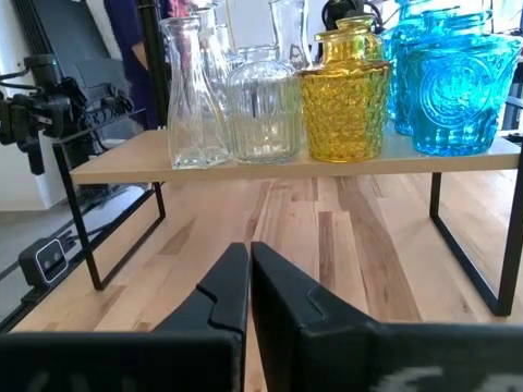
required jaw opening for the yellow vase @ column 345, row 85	6 centimetres
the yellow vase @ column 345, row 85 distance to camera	26 centimetres
